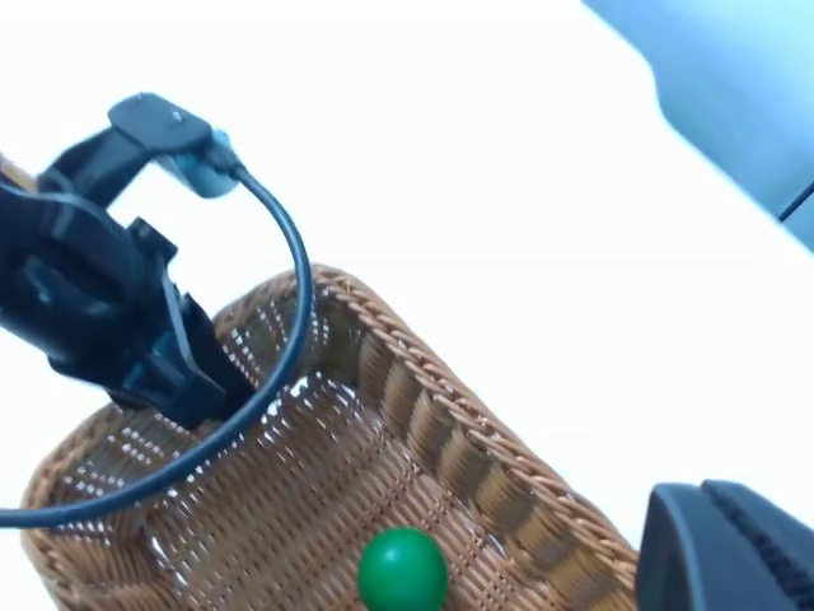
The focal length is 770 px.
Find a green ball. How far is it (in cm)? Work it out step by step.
Position in the image: (402, 565)
Edges: (359, 569), (447, 569)
Apparent size = 447 − 359 = 88 px
Actual size ≈ 4.5 cm
Depth = focal length × actual size / apparent size = 770 × 4.5 / 88 = 39.4 cm
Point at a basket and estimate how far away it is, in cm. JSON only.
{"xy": [377, 442], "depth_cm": 44.8}
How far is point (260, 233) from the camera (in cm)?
53.5
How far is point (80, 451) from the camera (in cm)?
36.6
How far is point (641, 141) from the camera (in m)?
0.578
